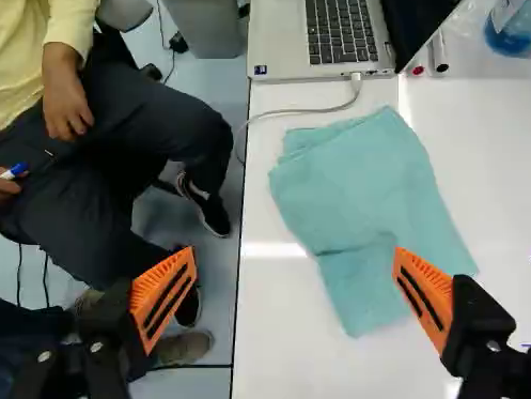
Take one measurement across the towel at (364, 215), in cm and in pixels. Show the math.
Physical size ≈ 17.6 cm
Edge pixels: (302, 244), (436, 183)
Apparent size = √((436 − 302)² + (244 − 183)²) = 147 px
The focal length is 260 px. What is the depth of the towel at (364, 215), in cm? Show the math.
Depth = focal length × physical size / apparent size = 260 × 17.6 / 147 = 31.1 cm
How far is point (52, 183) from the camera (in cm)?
52.3
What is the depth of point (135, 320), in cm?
11.7
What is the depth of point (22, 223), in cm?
50.0
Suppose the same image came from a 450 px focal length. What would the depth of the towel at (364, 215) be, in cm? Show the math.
Depth = focal length × physical size / apparent size = 450 × 17.6 / 147 = 53.9 cm
